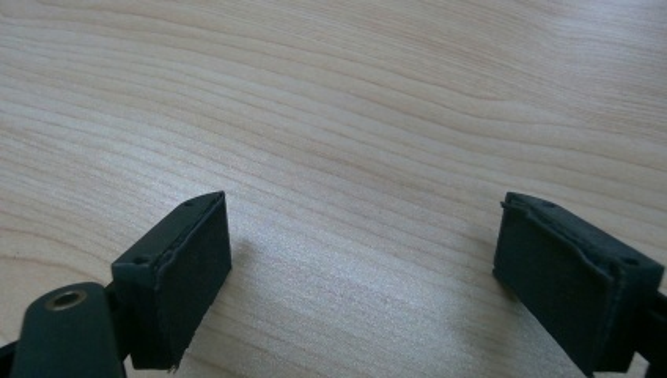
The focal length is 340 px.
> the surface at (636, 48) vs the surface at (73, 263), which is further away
the surface at (636, 48)
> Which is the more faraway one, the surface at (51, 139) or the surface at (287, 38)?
the surface at (287, 38)
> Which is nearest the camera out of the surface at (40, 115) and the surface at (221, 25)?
the surface at (40, 115)
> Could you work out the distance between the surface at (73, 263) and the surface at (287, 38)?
approx. 11.5 cm
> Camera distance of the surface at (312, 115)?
approx. 12.9 cm
